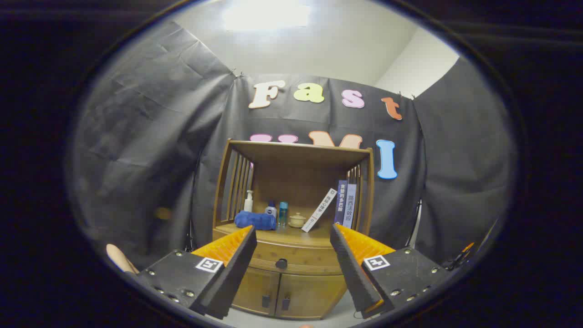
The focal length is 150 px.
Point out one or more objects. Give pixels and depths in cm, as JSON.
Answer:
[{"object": "closed drawer", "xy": [291, 258], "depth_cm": 41.3}]

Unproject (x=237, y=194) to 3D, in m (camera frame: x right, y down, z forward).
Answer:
(-0.273, 0.131, 0.665)

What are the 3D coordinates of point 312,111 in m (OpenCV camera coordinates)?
(0.127, -0.498, 1.020)

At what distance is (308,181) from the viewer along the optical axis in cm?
82.9

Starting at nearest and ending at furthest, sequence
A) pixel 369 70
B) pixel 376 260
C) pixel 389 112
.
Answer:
pixel 376 260 → pixel 389 112 → pixel 369 70

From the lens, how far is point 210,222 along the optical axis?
74.2 cm

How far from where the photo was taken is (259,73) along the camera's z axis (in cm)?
133.5

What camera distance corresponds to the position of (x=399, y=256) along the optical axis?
60 mm

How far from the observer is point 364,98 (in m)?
1.072

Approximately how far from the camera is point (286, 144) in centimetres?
53.0

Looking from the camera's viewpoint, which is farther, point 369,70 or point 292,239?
point 369,70

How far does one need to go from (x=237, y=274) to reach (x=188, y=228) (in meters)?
0.918

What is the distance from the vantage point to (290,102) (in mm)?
1056

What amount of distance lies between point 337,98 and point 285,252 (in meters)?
1.251

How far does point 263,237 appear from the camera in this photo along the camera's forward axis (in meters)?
0.467

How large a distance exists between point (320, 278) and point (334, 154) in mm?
533

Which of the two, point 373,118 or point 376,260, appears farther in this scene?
point 373,118

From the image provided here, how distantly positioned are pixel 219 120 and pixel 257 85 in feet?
1.815
